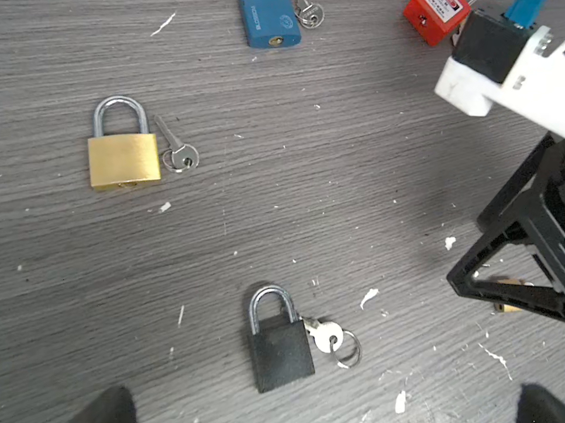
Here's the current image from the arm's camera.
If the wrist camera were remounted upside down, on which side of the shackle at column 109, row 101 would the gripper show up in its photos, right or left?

Left.

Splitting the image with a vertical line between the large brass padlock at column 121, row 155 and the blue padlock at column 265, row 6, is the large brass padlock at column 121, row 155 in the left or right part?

Left.

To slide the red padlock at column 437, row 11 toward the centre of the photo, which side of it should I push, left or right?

Right.

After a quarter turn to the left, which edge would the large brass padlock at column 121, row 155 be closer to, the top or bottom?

Bottom.

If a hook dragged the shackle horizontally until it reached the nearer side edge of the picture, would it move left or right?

Left.

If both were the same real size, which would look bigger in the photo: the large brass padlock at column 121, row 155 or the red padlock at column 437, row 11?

The large brass padlock.

